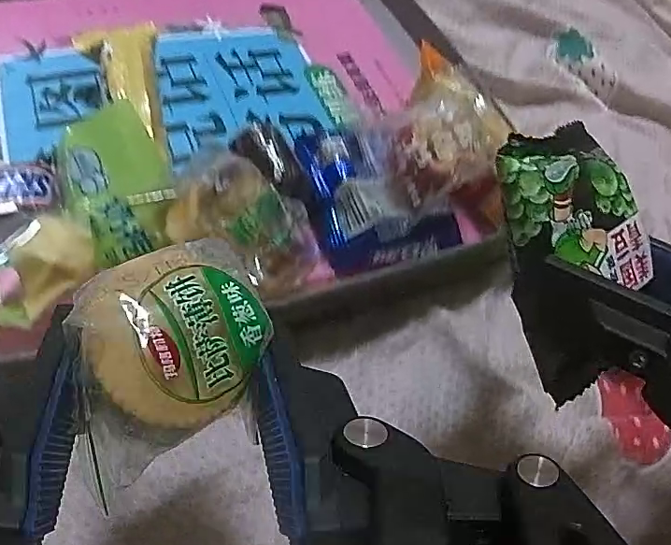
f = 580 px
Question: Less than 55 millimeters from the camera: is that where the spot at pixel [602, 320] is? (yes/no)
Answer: no

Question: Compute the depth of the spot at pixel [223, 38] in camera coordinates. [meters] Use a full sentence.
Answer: The spot at pixel [223, 38] is at a depth of 0.294 meters.

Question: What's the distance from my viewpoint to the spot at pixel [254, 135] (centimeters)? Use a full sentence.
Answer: Measured from the camera, the spot at pixel [254, 135] is 23.3 centimeters away.

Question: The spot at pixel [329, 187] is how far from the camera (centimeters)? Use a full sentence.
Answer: Seen from the camera, the spot at pixel [329, 187] lies at a depth of 24.0 centimeters.

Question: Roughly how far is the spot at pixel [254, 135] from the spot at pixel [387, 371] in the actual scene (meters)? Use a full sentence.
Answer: The vector from the spot at pixel [254, 135] to the spot at pixel [387, 371] has a length of 0.112 meters.

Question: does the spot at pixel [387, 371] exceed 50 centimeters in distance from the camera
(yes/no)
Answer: no

